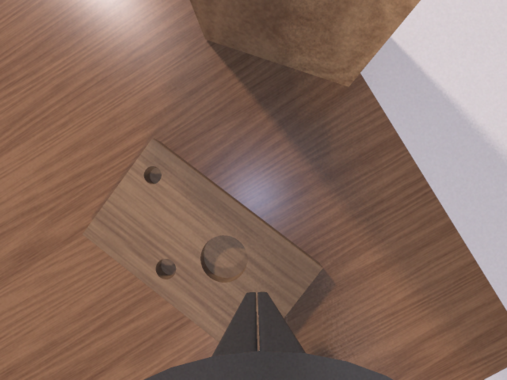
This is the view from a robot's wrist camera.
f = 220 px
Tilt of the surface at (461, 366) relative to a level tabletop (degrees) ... 0
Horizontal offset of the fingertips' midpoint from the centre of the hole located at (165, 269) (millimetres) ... 61
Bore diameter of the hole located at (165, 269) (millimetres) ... 14
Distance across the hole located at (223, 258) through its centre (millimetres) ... 31
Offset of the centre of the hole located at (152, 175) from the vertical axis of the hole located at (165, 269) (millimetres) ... 63
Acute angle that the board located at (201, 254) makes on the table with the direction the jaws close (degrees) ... 39
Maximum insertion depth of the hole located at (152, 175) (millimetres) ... 8
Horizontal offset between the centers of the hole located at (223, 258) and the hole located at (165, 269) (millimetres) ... 39
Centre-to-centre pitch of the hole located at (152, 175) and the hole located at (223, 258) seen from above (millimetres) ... 72
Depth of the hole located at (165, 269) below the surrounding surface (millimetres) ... 8
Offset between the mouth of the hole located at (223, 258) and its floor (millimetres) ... 8
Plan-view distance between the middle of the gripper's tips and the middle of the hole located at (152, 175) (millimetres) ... 95
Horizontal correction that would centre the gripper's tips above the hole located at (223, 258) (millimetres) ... 24
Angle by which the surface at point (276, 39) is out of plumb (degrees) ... 0
